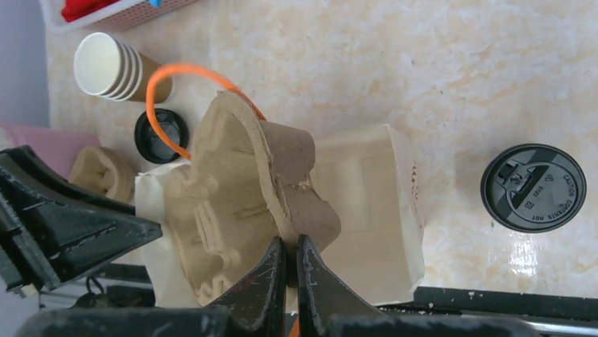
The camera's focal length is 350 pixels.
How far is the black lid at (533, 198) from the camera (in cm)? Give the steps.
True span ≈ 8.7 cm
Endpoints: (533, 144), (533, 232)
Span in pixels = 232 - 144 = 88 px
Distance from the camera = focal length × true span / span in pixels = 350 × 8.7 / 88 = 34.6 cm
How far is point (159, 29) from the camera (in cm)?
60.6
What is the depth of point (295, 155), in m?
0.168
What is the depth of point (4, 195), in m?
0.225
